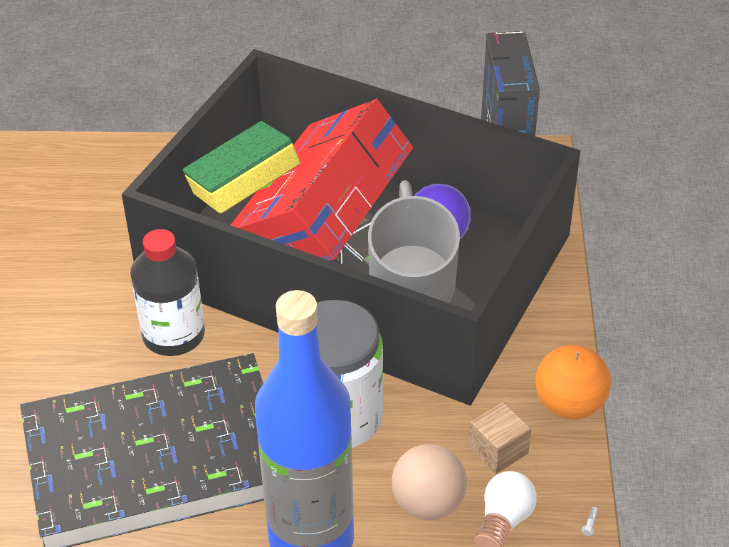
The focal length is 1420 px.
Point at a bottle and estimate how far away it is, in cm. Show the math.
Location: (167, 295)
Edges: (135, 297), (199, 287)
Span in the image = sqrt((199 - 135)^2 + (297 - 287)^2) = 65 px
Physical span: about 6.2 cm
Distance = focal length * physical span / span in the image = 1420 * 6.2 / 65 = 135.4 cm
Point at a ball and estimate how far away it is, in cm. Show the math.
Location: (429, 482)
Edges: (402, 455), (455, 508)
Span in the image = sqrt((455 - 402)^2 + (508 - 455)^2) = 75 px
Physical span: about 6.5 cm
Distance = focal length * physical span / span in the image = 1420 * 6.5 / 75 = 123.1 cm
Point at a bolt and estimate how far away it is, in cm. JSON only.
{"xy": [590, 522], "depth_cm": 126.0}
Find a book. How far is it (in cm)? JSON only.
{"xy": [144, 451], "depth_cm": 129.7}
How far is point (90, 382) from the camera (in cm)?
138.7
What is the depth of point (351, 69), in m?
2.819
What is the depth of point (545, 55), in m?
2.845
